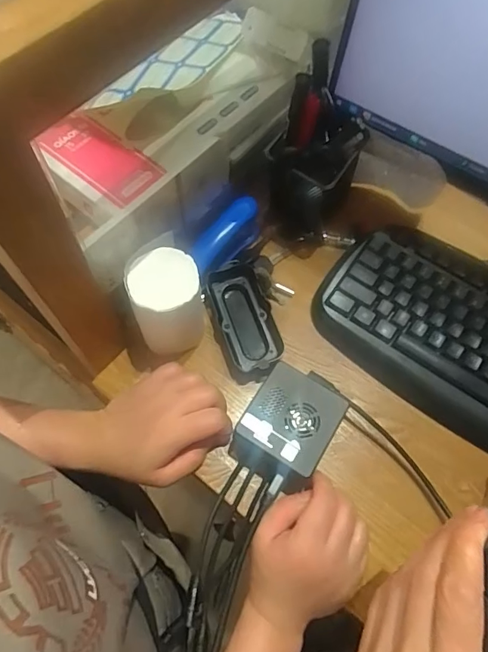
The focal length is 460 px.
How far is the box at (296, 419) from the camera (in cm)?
40.6
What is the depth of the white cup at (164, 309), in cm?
41.9
